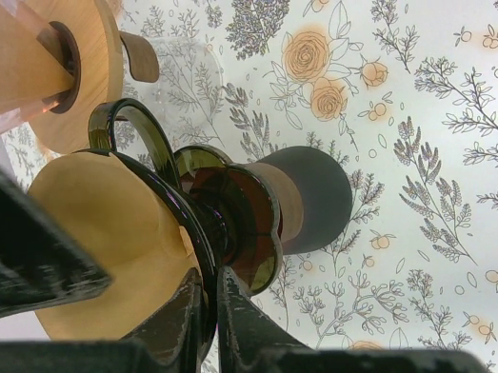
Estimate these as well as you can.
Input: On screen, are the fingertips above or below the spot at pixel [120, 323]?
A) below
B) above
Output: B) above
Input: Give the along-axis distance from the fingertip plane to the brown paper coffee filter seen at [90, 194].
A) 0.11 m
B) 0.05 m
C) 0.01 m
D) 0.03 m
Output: D) 0.03 m
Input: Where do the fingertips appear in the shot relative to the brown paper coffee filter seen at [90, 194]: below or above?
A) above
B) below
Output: B) below
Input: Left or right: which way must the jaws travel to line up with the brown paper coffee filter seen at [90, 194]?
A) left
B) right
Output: A) left
